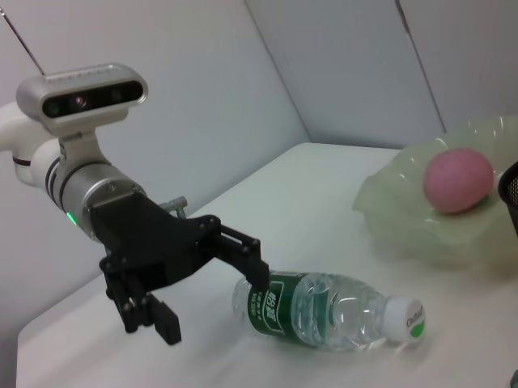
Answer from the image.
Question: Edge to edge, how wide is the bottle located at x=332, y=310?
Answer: I'd say 6.0 cm.

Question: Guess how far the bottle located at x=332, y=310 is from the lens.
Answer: The bottle located at x=332, y=310 sits about 38.4 cm away.

